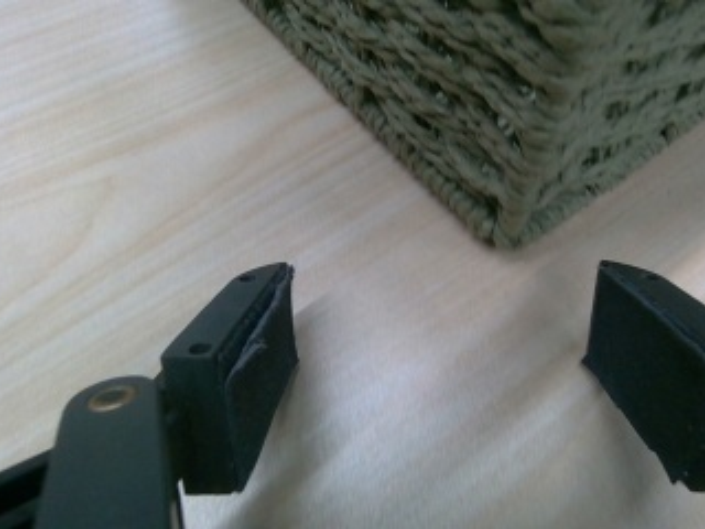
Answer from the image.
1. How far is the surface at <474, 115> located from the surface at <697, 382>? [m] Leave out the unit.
0.061
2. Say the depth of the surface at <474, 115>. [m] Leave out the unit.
0.094
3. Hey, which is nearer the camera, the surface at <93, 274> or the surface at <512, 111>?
surface at <512, 111>
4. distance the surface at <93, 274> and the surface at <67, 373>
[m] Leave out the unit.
0.025
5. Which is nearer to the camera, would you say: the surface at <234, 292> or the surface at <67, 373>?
surface at <234, 292>
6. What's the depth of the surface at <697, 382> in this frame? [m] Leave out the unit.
0.060
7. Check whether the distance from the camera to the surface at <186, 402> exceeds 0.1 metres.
Nope
